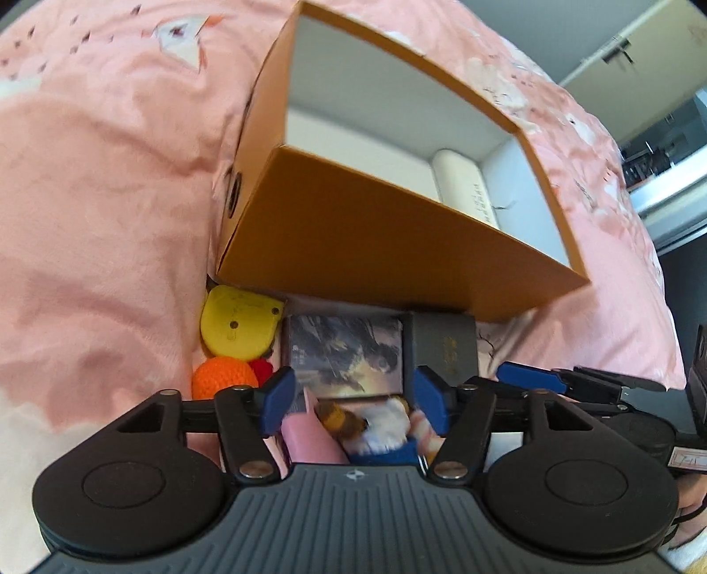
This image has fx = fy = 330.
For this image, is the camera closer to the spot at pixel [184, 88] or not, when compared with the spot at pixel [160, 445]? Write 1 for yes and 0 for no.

0

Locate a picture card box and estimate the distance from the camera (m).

[345, 353], 0.23 meters

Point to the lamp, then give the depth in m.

not in view

